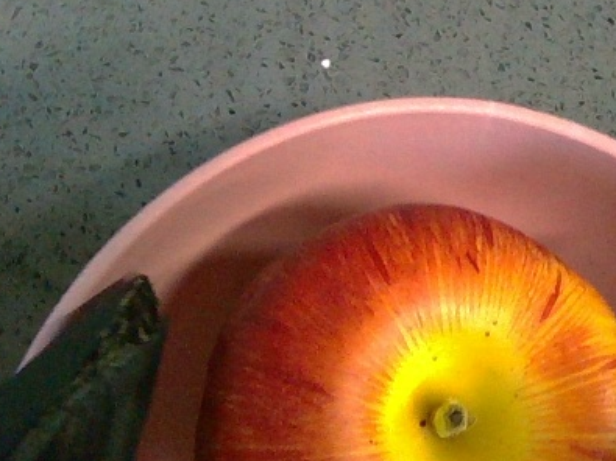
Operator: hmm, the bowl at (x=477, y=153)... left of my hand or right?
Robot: Right.
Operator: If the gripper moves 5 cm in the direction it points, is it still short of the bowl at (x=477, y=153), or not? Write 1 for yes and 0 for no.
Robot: 0
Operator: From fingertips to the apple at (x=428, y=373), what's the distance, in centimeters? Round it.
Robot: 2 cm.
